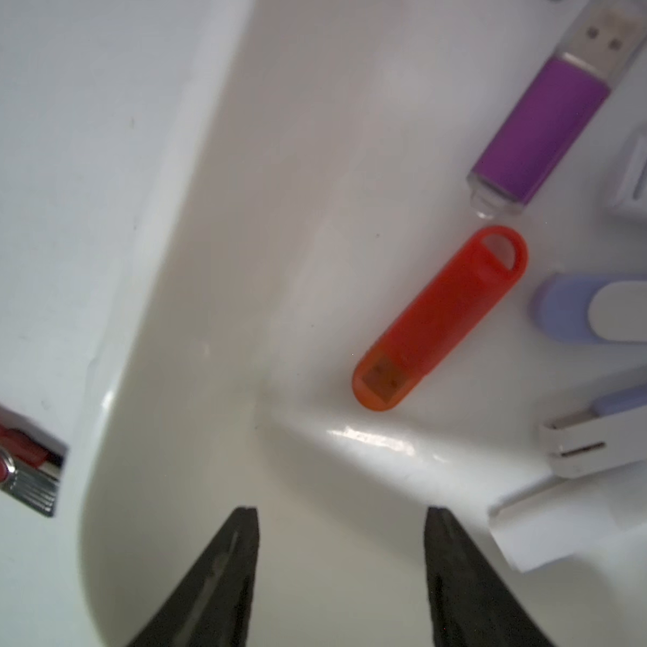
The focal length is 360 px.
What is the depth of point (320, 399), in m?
0.12
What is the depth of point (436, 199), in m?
0.11
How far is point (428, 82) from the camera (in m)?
0.10
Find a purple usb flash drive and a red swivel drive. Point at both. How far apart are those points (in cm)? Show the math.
Purple usb flash drive: pixel (577, 77), depth ≈ 9.1 cm
Red swivel drive: pixel (484, 268), depth ≈ 10.4 cm
Difference in the image plane ≈ 4.7 cm
Depth difference = 10.4 - 9.1 = 1.3 cm
Distance = √(difference in the image plane² + depth difference²) = √(4.7² + 1.3²) = 4.9 cm
